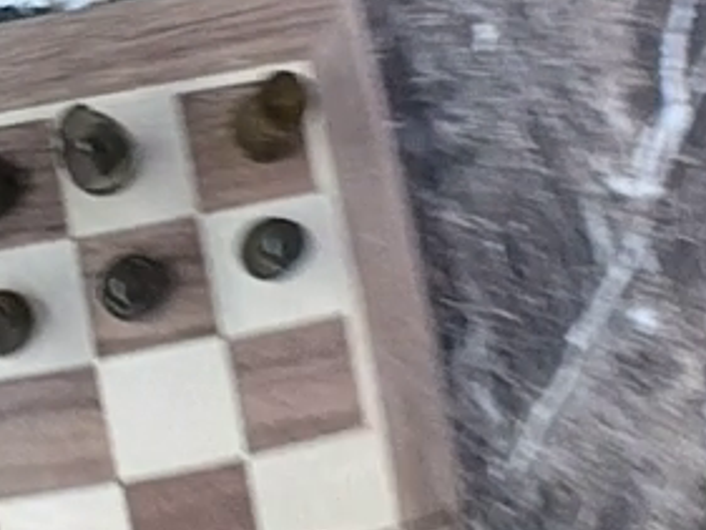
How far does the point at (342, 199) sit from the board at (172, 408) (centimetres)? 6.5 cm.
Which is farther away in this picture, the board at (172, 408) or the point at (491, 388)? The point at (491, 388).
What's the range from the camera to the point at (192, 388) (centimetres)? 20.2 cm.
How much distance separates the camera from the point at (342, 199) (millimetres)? 213 mm.
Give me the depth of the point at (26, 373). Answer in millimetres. 192 mm.
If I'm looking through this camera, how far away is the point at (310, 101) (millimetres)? 211 mm.
